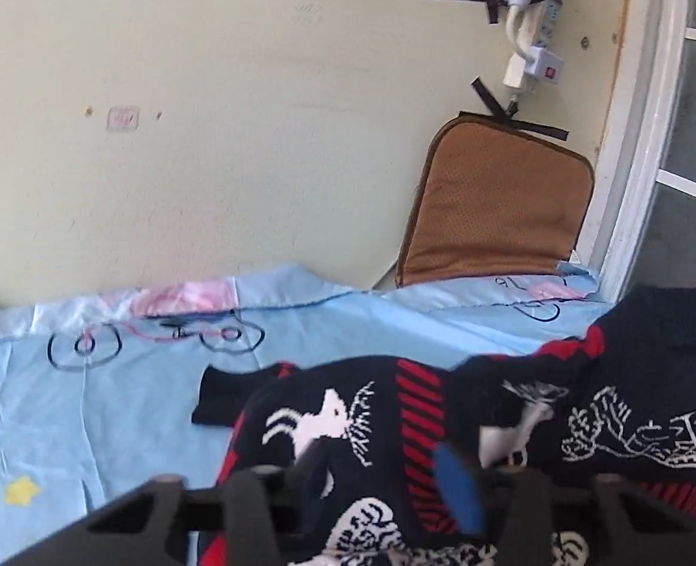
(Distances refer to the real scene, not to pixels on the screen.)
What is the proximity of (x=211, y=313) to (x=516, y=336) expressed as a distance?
0.333 metres

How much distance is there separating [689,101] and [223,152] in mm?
710

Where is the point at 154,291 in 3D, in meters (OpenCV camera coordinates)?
(-0.217, 0.004, 0.468)

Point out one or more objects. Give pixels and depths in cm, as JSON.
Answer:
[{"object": "pale blue cartoon-printed bedsheet", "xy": [97, 413], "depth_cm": 29.3}]

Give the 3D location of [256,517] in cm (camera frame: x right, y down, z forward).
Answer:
(-1.8, 4.3, 7.3)

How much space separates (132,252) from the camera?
45.7cm

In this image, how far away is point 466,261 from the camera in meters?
0.637

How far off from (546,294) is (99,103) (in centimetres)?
62.9

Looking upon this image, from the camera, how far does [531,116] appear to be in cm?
60.6

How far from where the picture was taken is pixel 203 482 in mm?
250

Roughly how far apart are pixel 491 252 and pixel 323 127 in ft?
1.041

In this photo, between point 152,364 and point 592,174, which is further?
point 592,174

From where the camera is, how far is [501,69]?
0.550 m

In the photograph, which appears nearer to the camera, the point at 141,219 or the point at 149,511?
the point at 149,511

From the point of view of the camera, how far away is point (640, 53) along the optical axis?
58.2 centimetres

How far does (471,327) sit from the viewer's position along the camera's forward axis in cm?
48.3

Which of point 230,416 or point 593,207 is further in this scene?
point 593,207

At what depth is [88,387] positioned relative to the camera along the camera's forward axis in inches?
12.59
